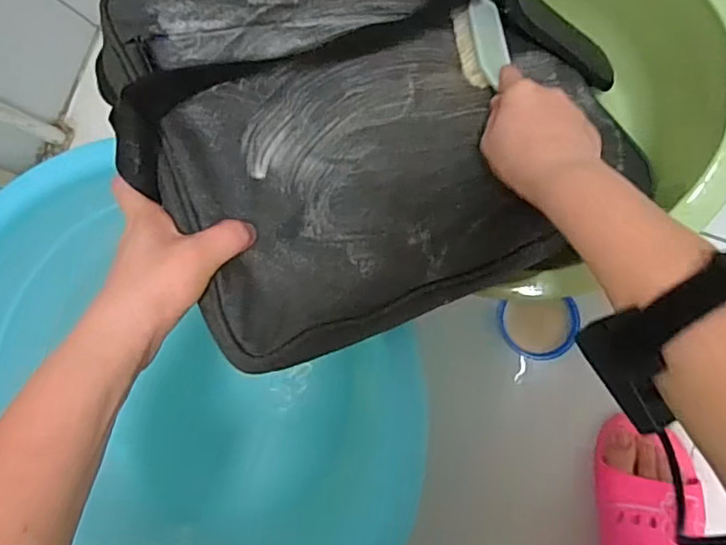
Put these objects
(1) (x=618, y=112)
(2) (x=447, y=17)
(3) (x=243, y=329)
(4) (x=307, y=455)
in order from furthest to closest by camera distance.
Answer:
(4) (x=307, y=455), (1) (x=618, y=112), (2) (x=447, y=17), (3) (x=243, y=329)

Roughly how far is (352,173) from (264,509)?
0.385 metres

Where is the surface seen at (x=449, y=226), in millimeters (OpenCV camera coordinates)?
(62, -33, 401)

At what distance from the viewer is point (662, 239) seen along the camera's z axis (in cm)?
29.0

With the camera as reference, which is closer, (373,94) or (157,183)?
(157,183)

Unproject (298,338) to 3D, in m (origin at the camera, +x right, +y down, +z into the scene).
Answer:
(-0.039, 0.039, 0.349)

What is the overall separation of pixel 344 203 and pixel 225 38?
0.489ft

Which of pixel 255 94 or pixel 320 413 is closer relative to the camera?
pixel 255 94

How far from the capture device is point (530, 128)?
36.9cm

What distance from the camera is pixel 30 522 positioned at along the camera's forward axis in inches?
10.80

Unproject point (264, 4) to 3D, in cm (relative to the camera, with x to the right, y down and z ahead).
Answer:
(-7.5, -20.5, 41.4)

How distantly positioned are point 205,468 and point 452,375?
0.910ft

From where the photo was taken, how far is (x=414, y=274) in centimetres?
37.5

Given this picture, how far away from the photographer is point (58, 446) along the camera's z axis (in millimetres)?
286

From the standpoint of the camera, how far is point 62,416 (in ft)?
0.952

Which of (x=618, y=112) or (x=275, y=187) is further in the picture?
(x=618, y=112)

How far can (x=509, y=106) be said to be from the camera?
38.4cm

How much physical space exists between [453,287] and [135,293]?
0.659 ft

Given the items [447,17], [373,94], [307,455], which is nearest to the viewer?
[373,94]

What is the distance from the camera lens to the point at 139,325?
12.49 inches

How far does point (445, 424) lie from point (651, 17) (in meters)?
0.464

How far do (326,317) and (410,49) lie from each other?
0.256m

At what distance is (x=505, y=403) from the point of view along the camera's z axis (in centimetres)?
62.1
